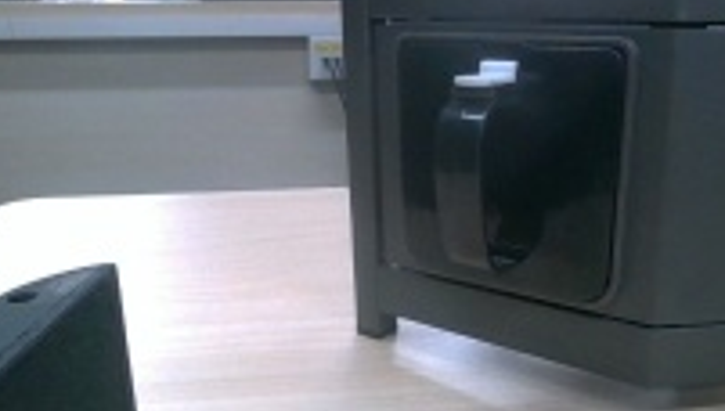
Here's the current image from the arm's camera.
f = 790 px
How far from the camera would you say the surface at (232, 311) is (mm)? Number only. 334
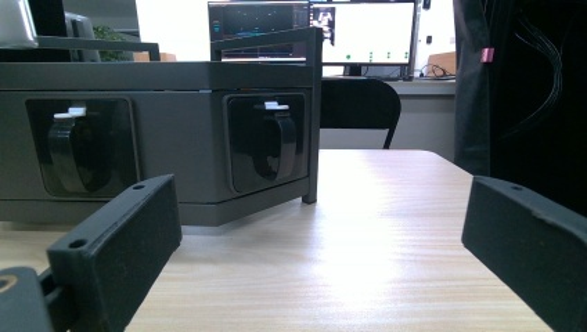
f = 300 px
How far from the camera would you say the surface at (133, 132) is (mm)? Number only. 179
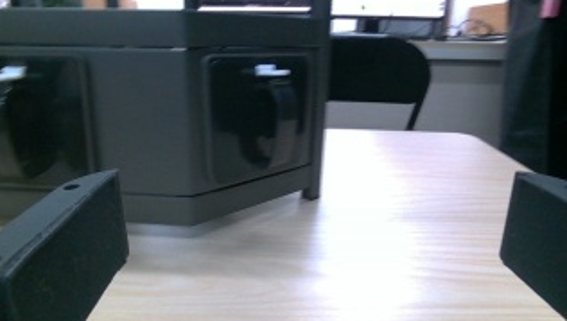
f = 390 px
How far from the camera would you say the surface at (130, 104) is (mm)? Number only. 177
